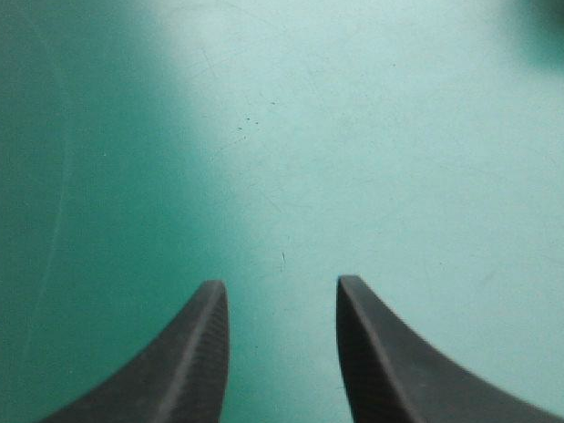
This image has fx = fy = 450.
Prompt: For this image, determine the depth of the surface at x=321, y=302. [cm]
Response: 32.4 centimetres

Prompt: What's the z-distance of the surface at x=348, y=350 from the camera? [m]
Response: 0.105 metres

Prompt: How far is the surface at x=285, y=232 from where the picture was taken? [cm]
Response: 35.5 centimetres

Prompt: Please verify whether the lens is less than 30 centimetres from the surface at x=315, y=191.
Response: no

